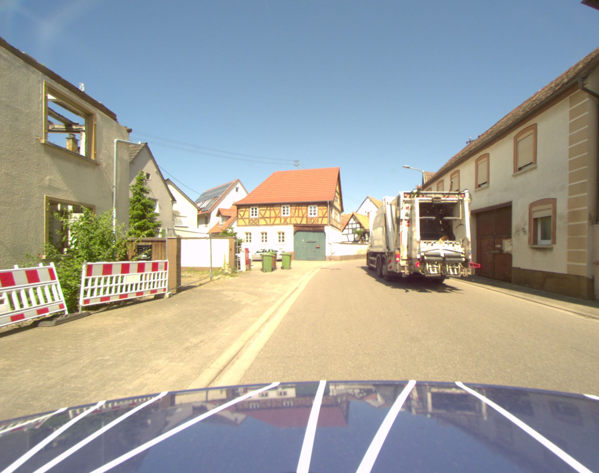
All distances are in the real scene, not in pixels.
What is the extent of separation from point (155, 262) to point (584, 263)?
40.6ft

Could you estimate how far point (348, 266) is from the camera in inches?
813

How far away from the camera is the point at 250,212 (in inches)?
1235

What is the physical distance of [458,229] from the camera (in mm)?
8874

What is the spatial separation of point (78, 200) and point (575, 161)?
13.6m

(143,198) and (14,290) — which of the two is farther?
(143,198)

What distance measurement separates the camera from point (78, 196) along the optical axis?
740cm

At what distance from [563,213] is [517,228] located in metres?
2.02

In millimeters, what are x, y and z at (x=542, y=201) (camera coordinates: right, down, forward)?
(8086, -1156, 8097)

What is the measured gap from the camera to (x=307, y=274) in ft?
50.7

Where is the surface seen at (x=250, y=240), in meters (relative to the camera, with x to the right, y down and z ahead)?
(-5.46, 0.49, 31.51)

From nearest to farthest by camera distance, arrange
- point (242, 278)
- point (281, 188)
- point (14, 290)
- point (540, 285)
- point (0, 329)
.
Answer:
point (0, 329) < point (14, 290) < point (540, 285) < point (242, 278) < point (281, 188)

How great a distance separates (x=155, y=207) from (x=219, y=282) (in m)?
12.2

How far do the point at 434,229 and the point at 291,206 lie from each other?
21.6 m

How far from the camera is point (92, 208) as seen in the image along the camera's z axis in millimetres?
7823

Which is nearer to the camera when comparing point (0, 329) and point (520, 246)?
point (0, 329)

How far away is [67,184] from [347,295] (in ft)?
26.7

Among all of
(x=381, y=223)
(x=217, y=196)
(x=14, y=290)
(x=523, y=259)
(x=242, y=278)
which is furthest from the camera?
(x=217, y=196)

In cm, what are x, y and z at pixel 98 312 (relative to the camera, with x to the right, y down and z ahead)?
(-474, 183, 674)

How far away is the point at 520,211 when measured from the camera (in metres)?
9.14

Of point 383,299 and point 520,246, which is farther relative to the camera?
point 520,246

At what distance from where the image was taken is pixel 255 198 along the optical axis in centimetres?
3194

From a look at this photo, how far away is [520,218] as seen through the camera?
9.08m
